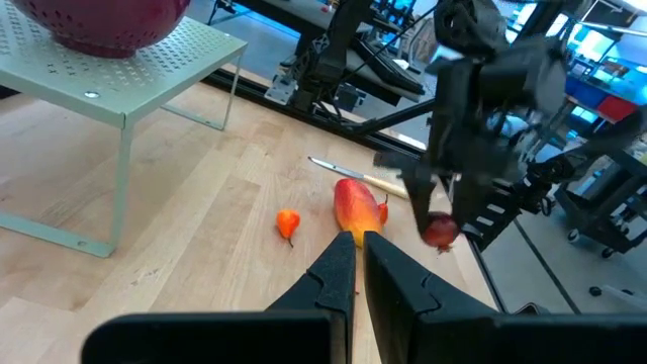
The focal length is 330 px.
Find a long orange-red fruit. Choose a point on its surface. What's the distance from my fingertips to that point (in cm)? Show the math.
Where the fingertips would meet: at (356, 242), depth ≈ 11.0 cm
Long orange-red fruit: at (356, 205), depth ≈ 44.7 cm
Forward = object depth - fingertip depth = 44.7 - 11.0 = 33.7 cm
Right of the fingertips ≈ 3.1 cm
Down from the fingertips ≈ 0.9 cm
Straight-line distance = √(forward² + right² + down²) = √(33.7² + 3.1² + 0.9²) = 33.9 cm
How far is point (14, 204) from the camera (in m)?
0.309
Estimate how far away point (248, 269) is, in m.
0.354
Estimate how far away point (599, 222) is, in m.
2.884
